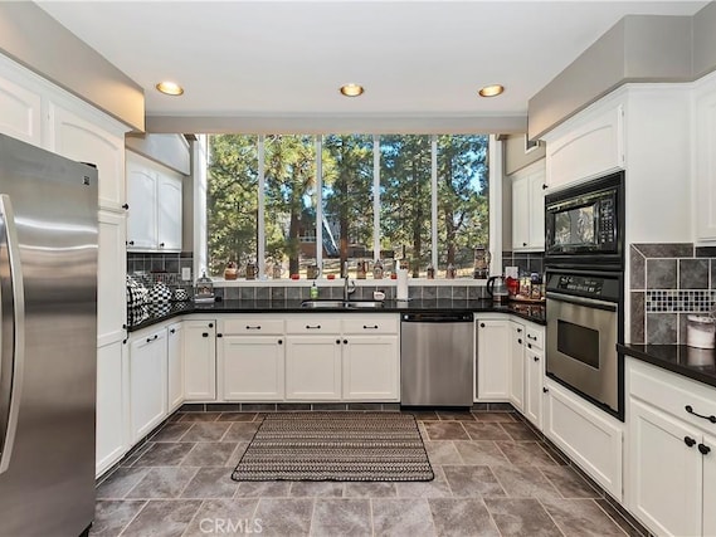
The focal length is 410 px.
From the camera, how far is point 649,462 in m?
1.81

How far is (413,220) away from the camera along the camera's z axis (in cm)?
430

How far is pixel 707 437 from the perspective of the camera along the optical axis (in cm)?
151

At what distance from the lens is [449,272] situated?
13.9ft

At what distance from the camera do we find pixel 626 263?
2.00 m

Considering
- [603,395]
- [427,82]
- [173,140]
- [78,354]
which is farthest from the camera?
[173,140]

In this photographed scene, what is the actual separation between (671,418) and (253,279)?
11.5 ft

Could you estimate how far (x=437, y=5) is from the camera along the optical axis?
1.85m

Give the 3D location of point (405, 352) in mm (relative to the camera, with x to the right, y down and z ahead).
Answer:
(406, 713, 3431)

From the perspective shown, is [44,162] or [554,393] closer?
[44,162]

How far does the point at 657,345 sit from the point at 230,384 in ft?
9.86

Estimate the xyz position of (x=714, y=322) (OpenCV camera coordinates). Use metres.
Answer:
(1.70, 0.26, 1.91)

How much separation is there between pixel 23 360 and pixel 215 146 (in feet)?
10.9

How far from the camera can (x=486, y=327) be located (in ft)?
11.3

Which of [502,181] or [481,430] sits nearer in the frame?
[481,430]

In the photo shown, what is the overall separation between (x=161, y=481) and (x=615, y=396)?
8.42 feet

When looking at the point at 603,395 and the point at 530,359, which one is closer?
the point at 603,395

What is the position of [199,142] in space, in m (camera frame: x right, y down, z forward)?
(-1.61, -1.28, 4.15)

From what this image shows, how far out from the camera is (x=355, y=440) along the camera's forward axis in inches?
114

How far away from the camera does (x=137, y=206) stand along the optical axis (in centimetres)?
329

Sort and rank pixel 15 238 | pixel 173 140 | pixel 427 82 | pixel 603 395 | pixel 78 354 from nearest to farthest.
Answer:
pixel 15 238 < pixel 78 354 < pixel 603 395 < pixel 427 82 < pixel 173 140

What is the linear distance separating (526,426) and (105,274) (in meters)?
3.10

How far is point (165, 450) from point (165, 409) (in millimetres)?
401
